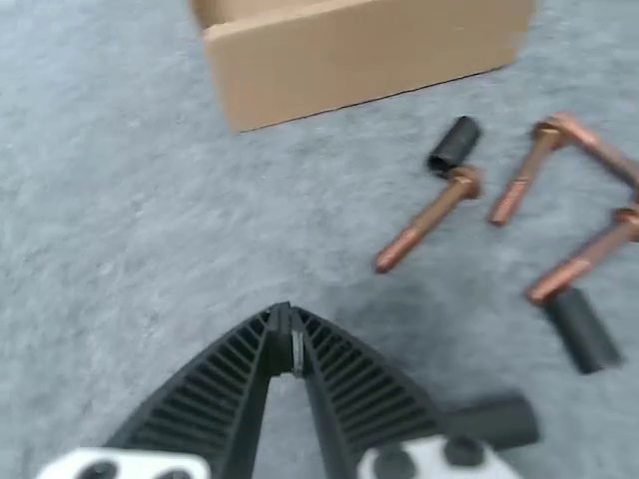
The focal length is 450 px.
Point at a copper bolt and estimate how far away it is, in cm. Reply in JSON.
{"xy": [464, 182], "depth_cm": 23.3}
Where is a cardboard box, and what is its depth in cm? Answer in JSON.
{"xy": [292, 59], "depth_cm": 23.6}
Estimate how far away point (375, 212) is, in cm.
24.3
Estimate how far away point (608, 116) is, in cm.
26.9
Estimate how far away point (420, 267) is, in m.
0.225
